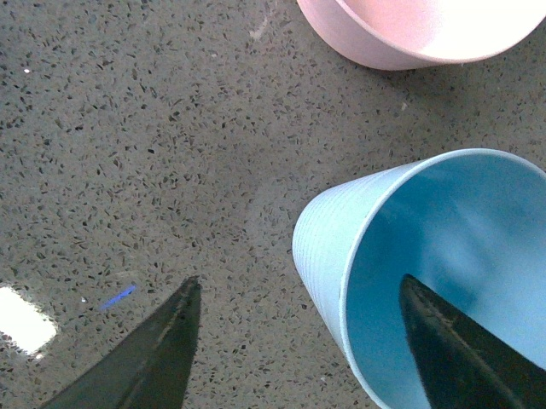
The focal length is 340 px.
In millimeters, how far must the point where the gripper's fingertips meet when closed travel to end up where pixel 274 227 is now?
60

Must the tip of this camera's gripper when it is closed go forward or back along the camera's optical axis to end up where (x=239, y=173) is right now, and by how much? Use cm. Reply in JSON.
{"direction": "forward", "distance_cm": 5.3}

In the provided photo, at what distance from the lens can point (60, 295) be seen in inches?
5.48

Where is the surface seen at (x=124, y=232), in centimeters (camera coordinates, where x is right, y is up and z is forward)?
(-6.3, -1.0, 14.4)

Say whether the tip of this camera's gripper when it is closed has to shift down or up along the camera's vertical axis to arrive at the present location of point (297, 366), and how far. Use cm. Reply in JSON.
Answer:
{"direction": "down", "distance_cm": 5.5}

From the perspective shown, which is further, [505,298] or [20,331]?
[20,331]

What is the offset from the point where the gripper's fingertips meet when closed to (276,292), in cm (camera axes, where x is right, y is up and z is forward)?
(-0.6, -1.7, 6.0)

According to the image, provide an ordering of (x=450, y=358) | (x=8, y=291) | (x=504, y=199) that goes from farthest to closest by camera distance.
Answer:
(x=8, y=291)
(x=504, y=199)
(x=450, y=358)

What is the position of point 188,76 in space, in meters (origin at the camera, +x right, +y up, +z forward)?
(-0.037, 0.057, 0.146)

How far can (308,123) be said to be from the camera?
0.159 meters

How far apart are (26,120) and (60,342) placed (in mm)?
91

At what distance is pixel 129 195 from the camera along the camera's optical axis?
0.470 feet

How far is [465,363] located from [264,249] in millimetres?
98

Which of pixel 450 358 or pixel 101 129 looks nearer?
pixel 450 358

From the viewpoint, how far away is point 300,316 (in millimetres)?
164

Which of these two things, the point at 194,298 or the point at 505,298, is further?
the point at 505,298

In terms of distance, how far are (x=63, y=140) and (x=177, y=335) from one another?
0.103m

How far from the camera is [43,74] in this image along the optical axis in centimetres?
13.3

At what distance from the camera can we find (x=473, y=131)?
0.181 meters

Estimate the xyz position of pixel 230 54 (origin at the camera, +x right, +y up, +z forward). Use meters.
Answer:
(-0.019, 0.068, 0.150)

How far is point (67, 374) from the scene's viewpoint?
0.142 meters

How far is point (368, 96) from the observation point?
0.165 m

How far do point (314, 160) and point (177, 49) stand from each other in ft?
0.254

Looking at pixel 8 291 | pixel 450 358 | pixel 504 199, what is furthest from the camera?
pixel 8 291

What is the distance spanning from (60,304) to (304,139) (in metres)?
0.127

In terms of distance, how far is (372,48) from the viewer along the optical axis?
12.8cm

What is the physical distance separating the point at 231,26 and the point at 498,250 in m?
0.139
